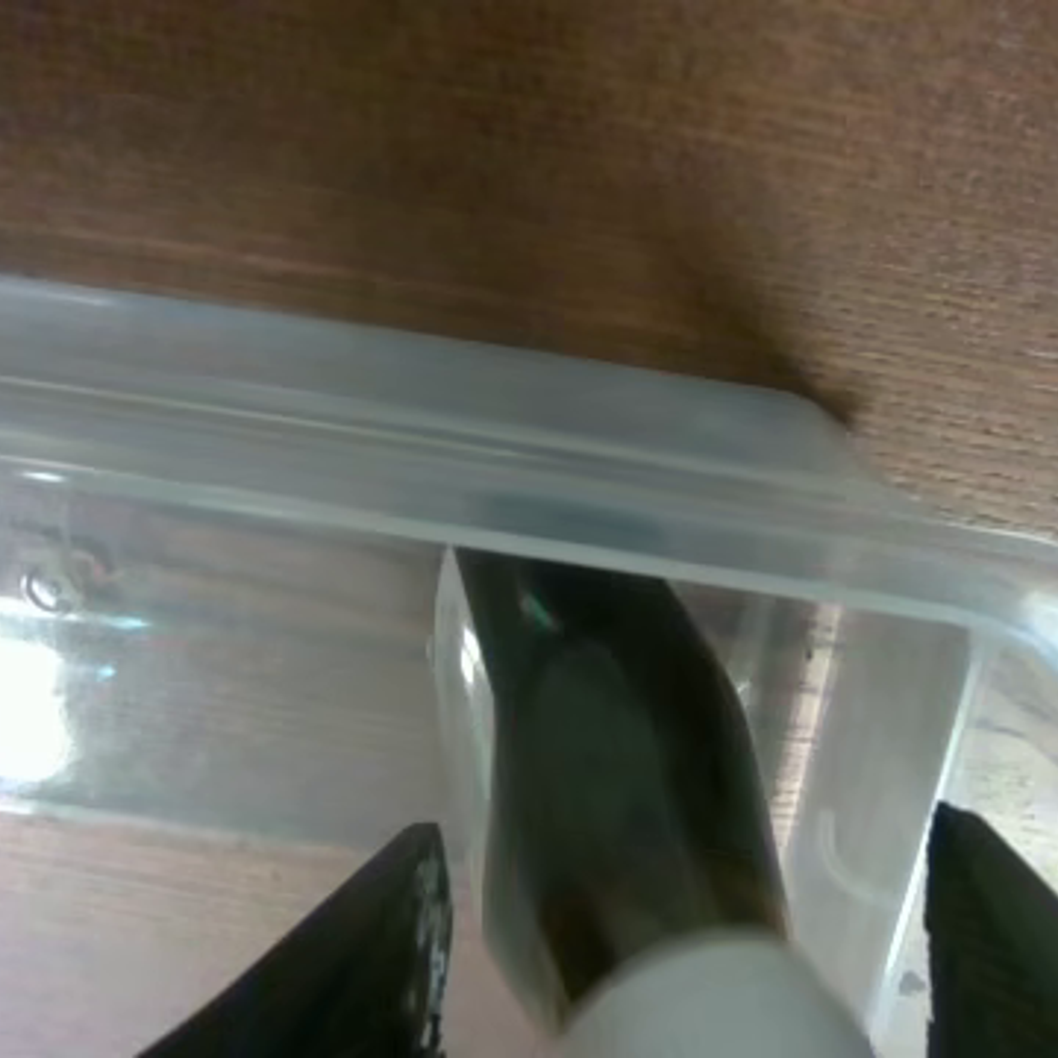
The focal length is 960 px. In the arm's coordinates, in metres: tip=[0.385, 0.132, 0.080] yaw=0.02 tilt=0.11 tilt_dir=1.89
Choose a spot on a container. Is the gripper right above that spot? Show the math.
Container: pixel (101, 504)
Going straight down, the gripper lands at: (667, 561)
Error right in the picture ≈ -0.107 m
Error up in the picture ≈ 0.009 m
Picture right, in the arm's axes = (cos(yaw), sin(yaw)) = (cos(0.02), sin(0.02)) = (1.000, 0.020)
Picture up, in the arm's axes = (-sin(yaw), cos(yaw)) = (-0.020, 1.000)
Move = error right × picture right + error up × picture up = -0.107 × (1.000, 0.020) + 0.009 × (-0.020, 1.000) = (-0.107, 0.007) m
Target = tip + move = (0.385, 0.132) + (-0.107, 0.007) = (0.278, 0.139) m
Length of the move = √((-0.107)² + 0.007²) = 0.107 m
Lined up (within 0.02 m)? 0.107 ≥ 0.02, so no
